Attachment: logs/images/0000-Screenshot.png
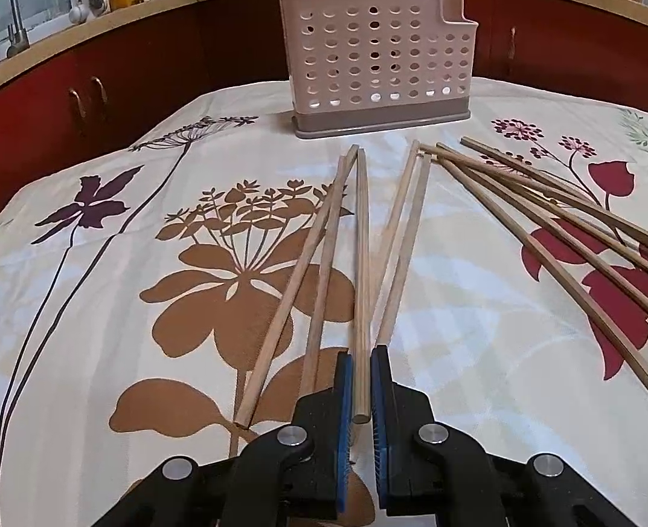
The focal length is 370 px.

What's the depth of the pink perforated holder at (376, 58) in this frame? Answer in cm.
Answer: 29.2
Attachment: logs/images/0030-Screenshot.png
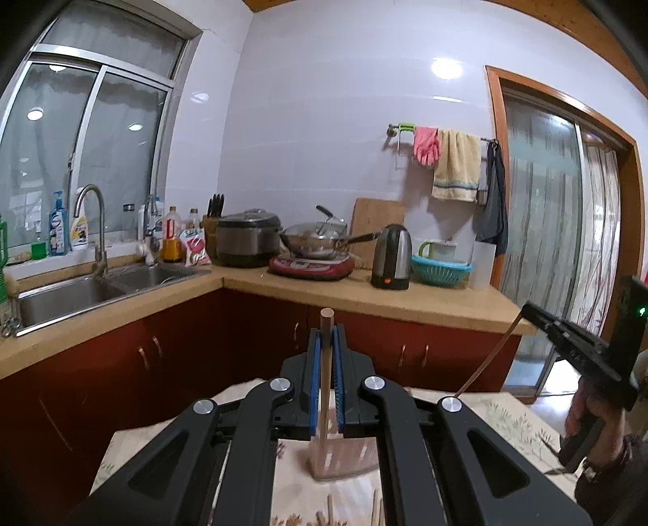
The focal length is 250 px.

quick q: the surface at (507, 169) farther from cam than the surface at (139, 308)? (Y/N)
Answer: Y
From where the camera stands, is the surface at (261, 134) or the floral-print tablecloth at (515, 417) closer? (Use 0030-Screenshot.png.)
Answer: floral-print tablecloth at (515, 417)
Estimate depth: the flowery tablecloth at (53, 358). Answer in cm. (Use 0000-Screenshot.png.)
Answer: 18.0
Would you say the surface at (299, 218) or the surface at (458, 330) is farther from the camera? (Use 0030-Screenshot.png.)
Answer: surface at (299, 218)
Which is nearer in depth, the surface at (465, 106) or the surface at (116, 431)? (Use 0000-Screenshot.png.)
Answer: surface at (116, 431)
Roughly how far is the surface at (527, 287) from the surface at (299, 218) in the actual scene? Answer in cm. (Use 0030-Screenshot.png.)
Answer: 154.0
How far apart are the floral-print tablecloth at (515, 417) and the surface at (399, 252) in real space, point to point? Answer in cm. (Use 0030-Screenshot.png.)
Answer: 65.6
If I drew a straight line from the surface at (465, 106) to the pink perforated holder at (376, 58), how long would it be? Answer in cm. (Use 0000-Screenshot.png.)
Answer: 11.8
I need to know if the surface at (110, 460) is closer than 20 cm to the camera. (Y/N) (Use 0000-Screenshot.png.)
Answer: Y
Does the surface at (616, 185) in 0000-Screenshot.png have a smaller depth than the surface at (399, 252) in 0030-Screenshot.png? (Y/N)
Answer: Y
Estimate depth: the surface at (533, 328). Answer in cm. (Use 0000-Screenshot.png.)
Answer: 16.5
